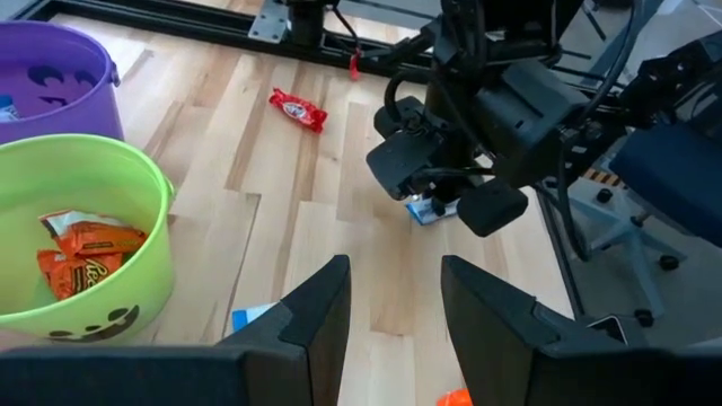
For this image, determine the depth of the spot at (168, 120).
Approx. 459 mm.

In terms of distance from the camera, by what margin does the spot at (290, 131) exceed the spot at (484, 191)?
Approx. 149 mm.

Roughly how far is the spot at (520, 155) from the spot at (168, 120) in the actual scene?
Approx. 419 mm.

